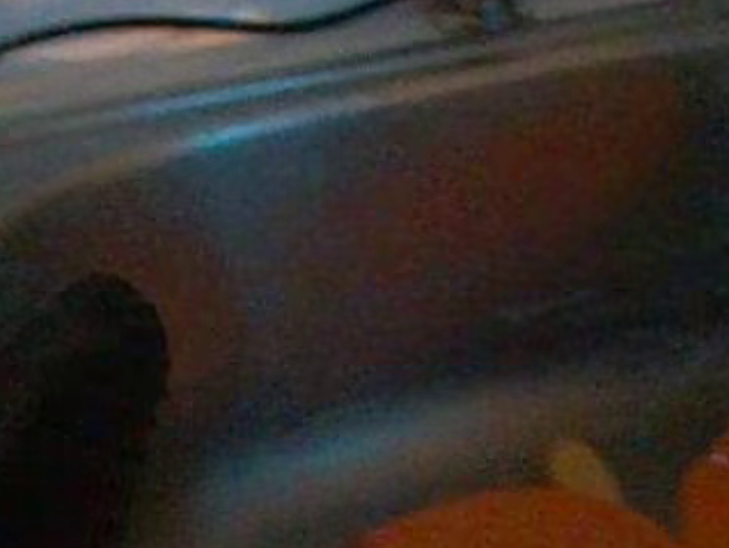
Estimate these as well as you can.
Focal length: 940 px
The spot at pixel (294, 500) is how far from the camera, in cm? Estimated at 37.1 cm.
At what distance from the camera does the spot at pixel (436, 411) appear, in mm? It's about 402 mm away.
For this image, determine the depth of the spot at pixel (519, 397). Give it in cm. Depth: 40.9 cm.
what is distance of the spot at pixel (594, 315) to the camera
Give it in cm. Estimated at 40.9 cm.
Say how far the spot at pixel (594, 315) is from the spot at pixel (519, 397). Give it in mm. My estimate is 50 mm.
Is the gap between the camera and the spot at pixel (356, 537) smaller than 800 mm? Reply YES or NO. YES
